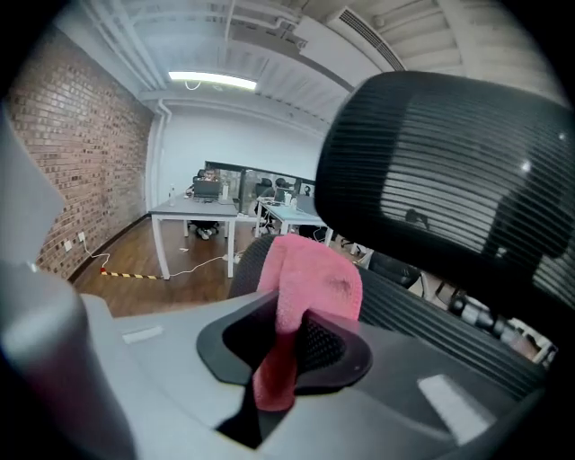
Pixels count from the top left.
### Give the 3D distance separating the spot at (x=323, y=164) and the pink cloth near (x=315, y=274). Tell me briefly.
The spot at (x=323, y=164) and the pink cloth near (x=315, y=274) are 0.08m apart.

### If you measured straight from the spot at (x=301, y=215) to the spot at (x=260, y=117) with a ruler, what would you get? Tell me briefly.
The distance from the spot at (x=301, y=215) to the spot at (x=260, y=117) is 2.24m.

### Roughly how far is the spot at (x=225, y=123) from the spot at (x=285, y=135) in the actual scene? Tell me briefly.
As the crow flies, the spot at (x=225, y=123) to the spot at (x=285, y=135) is 1.47m.

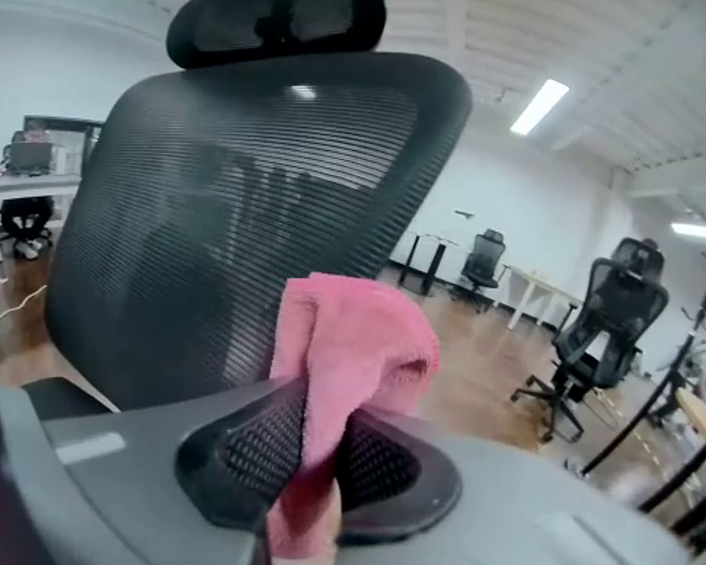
### Give the 3D distance separating the spot at (x=335, y=404) and the spot at (x=486, y=197). Tell me briefly.
The spot at (x=335, y=404) and the spot at (x=486, y=197) are 3.81m apart.

### If you measured straight from the spot at (x=508, y=396) to the spot at (x=511, y=377) with a ruler, what would you get? Tell me briefly.
The distance from the spot at (x=508, y=396) to the spot at (x=511, y=377) is 0.28m.

### Roughly how far is the spot at (x=467, y=181) from the spot at (x=494, y=274) in the actual scene? Tell me briefly.
As the crow flies, the spot at (x=467, y=181) to the spot at (x=494, y=274) is 1.47m.

